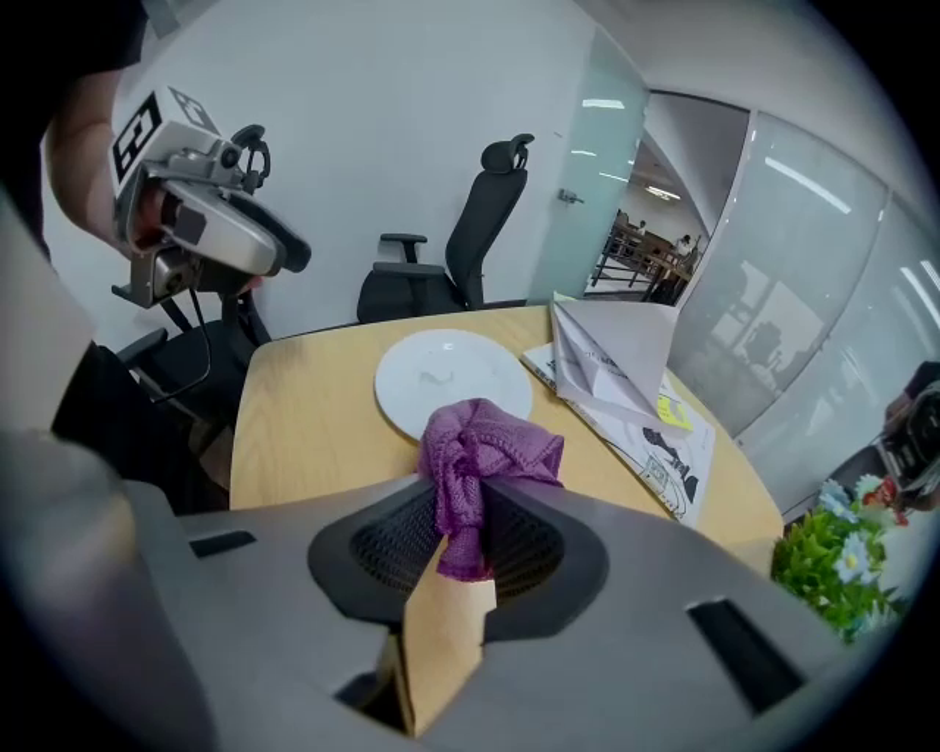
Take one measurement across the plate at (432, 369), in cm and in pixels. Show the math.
True size ≈ 15.1 cm
Opposite edges: (376, 394), (520, 365)
Size in the image = sqrt((520 - 376)^2 + (394 - 365)^2) = 147 px
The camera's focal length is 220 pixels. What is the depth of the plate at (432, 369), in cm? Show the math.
Depth = focal length * true size / size in the image = 220 * 15.1 / 147 = 22.6 cm
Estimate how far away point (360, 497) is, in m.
0.074
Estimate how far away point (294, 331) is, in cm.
114.4
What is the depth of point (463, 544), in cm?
8.6
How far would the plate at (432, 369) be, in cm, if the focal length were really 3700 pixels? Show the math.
Depth = focal length * true size / size in the image = 3700 * 15.1 / 147 = 380.1 cm
